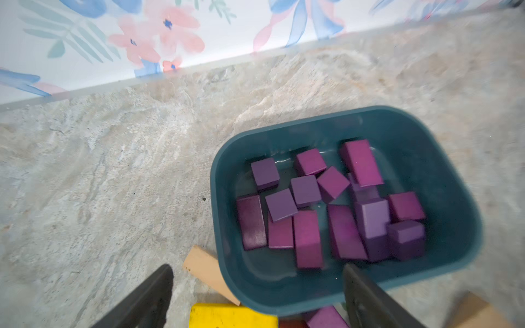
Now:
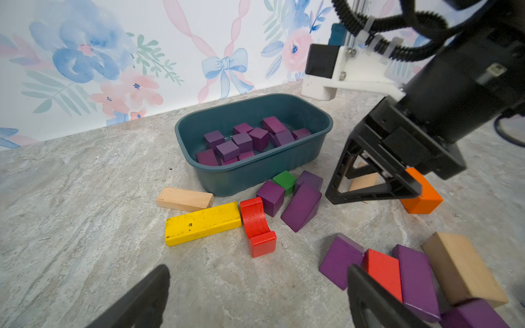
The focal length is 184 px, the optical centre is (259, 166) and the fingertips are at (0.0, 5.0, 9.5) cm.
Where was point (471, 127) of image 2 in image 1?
out of view
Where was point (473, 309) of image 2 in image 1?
out of view
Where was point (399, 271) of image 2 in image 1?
out of view
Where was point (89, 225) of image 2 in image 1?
[115, 268]
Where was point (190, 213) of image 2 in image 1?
[219, 309]
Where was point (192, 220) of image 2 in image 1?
[219, 324]
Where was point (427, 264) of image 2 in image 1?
out of view
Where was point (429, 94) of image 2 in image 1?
out of view
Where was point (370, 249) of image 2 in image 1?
out of view
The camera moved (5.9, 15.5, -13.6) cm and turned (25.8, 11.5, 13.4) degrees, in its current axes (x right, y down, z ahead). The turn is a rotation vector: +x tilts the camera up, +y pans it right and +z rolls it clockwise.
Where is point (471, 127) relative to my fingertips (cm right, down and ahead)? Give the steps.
Match in image 1: out of view, so can't triangulate
Depth by eye ~ 12.6 cm
Right of the camera ~ 14.6 cm
Down from the camera ~ -2.5 cm
Offset = (right, down, depth) - fingertips = (14.6, -2.5, 12.6) - (0.0, 5.0, 9.5) = (14.6, -7.5, 3.1) cm
Between the fingers? no
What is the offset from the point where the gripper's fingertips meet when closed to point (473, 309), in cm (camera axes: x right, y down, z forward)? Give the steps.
Match in image 1: out of view, so can't triangulate
Depth by eye ~ 15.1 cm
Right of the camera ~ 17.7 cm
Down from the camera ~ 11.0 cm
Offset = (right, down, depth) - fingertips = (17.7, 11.0, 15.1) - (0.0, 5.0, 9.5) = (17.7, 6.0, 5.6) cm
Between the fingers? no
